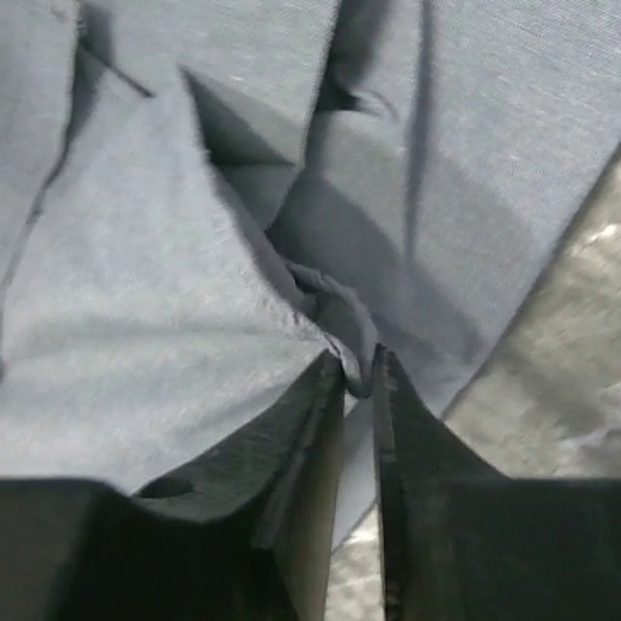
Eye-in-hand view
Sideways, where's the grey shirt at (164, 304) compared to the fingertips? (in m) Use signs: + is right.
-0.050
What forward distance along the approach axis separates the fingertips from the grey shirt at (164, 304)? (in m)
0.024
